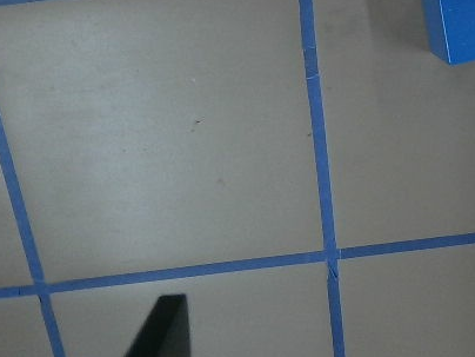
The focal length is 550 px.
How deep is the block located at [470, 24] relative to the fingertips, in the gripper's pointing direction?
Answer:
21.7 centimeters
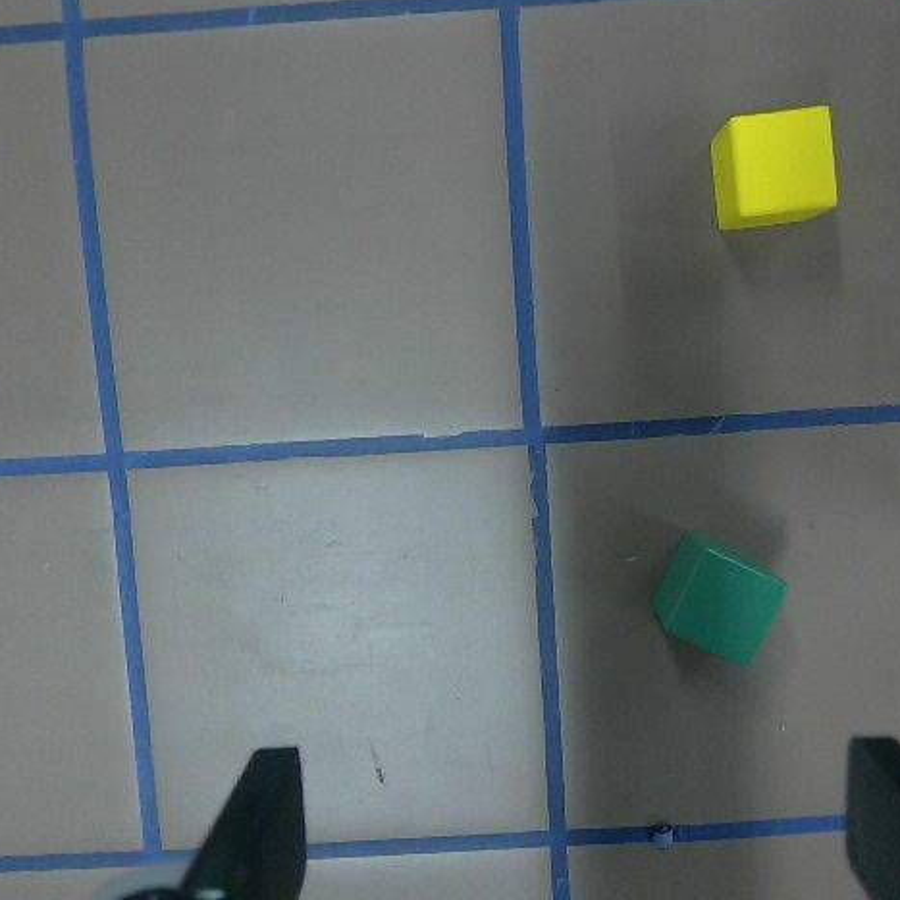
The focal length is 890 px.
How deep is the block located at [773, 158] relative to the fingertips, in the gripper's pointing direction?
Answer:
30.1 centimeters
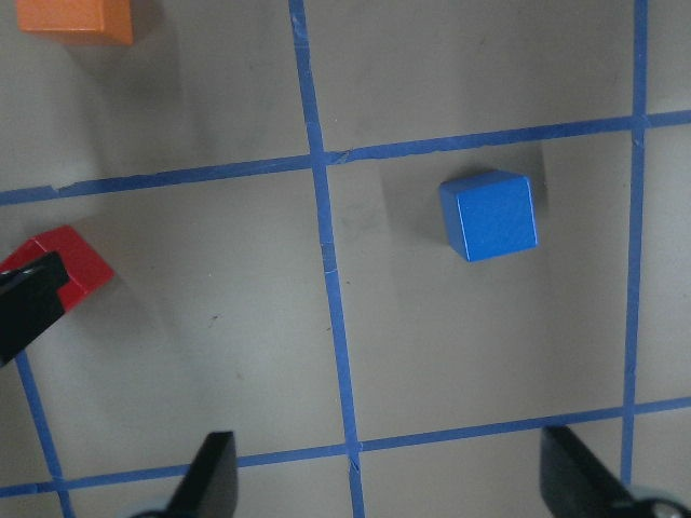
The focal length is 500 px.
How deep is the block located at [488, 205] relative to the fingertips, in the gripper's pointing direction?
Answer:
17.6 centimeters
